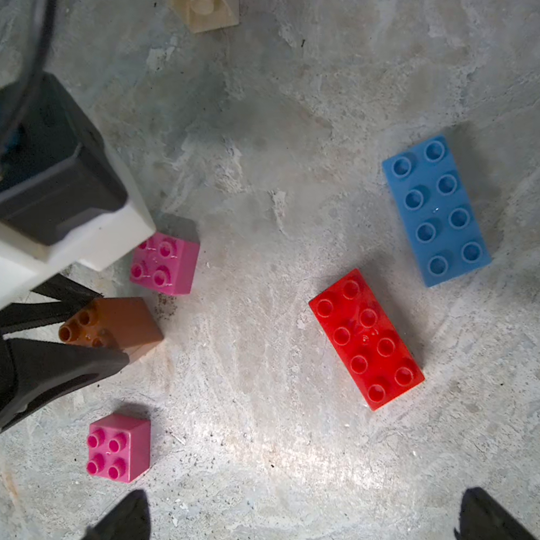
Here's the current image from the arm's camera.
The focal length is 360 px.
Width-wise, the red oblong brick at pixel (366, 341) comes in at 1.2 in.
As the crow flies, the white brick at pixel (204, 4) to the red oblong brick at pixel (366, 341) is 7.4 in.
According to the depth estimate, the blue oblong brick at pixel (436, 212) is 6.8 in from the camera.
